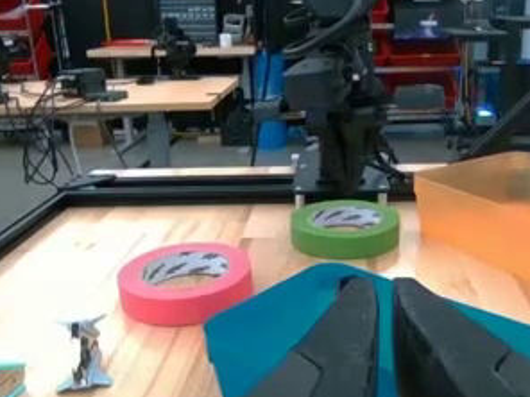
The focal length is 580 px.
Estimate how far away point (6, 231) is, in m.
0.647
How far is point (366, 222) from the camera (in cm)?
62.2
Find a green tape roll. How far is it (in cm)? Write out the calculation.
Location: (342, 229)
Edges: (290, 229), (398, 229)
Size in pixels = 398 − 290 = 108 px
Actual size ≈ 11.2 cm
Distance from the camera = focal length × actual size / size in pixels = 580 × 11.2 / 108 = 60.1 cm
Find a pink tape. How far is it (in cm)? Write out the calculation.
Location: (160, 306)
Edges: (121, 294), (251, 275)
Size in pixels = √((251 − 121)² + (294 − 275)²) = 131 px
Actual size ≈ 10.7 cm
Distance from the camera = focal length × actual size / size in pixels = 580 × 10.7 / 131 = 47.4 cm
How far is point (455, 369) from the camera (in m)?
0.070
